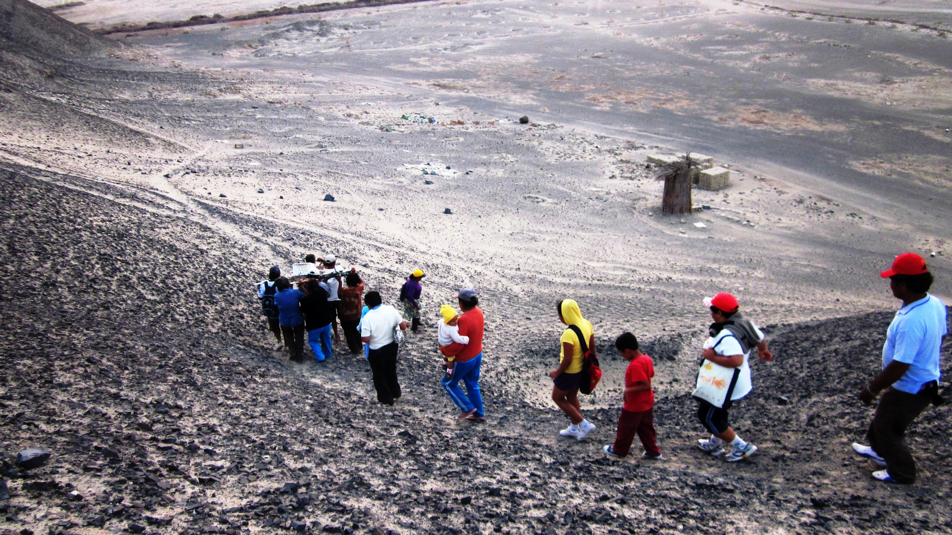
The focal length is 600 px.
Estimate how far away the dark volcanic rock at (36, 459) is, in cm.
423.4
